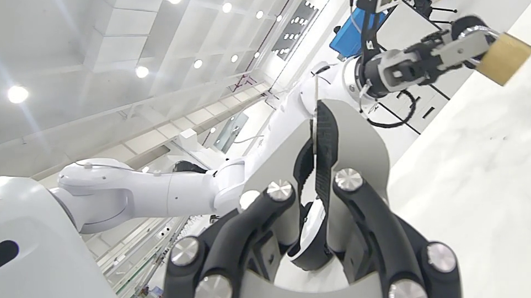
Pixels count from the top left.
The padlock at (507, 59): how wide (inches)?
roughly 1.8 in
